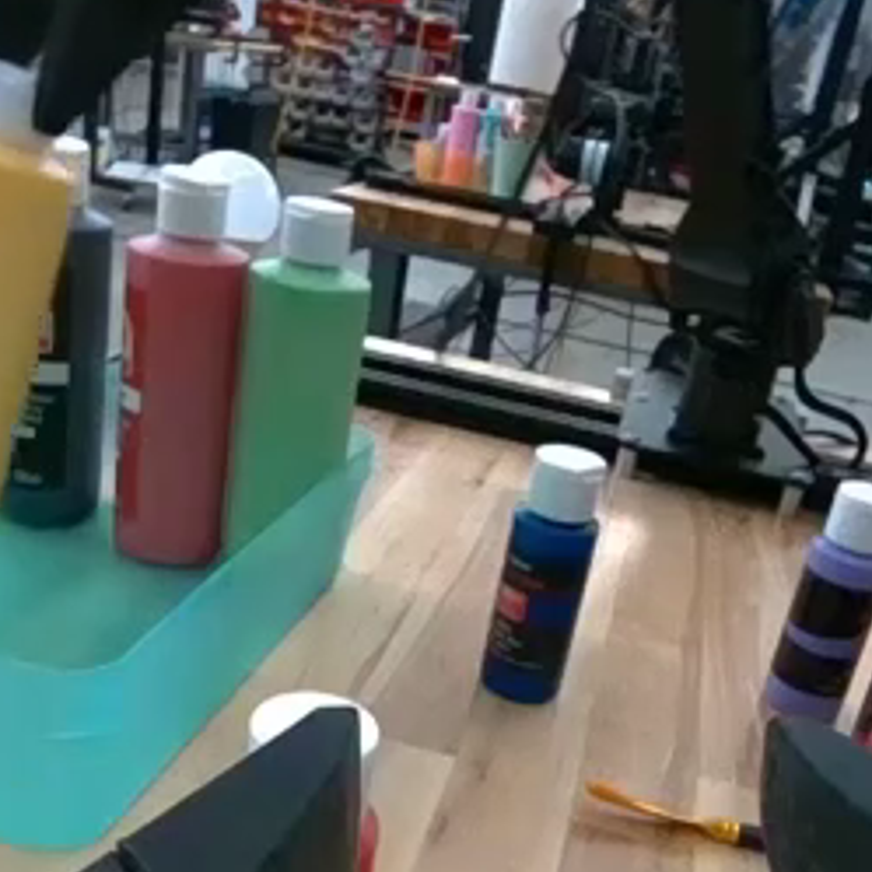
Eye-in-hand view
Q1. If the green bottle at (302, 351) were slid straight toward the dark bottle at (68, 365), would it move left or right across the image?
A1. Left

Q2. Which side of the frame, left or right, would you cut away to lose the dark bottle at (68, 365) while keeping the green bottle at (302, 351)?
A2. Left

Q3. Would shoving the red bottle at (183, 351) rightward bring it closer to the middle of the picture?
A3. Yes

